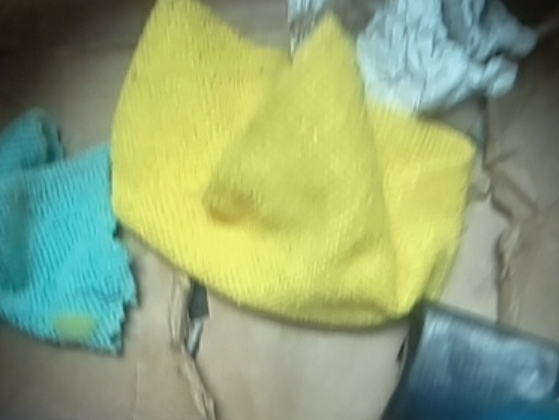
If I push the teal cloth at (3, 234) from its left side, will it move toward the centre or away from the centre of the photo?
Answer:
toward the centre
On which side should I place a label so it sits over the teal cloth at (3, 234), right or left?
Answer:
left
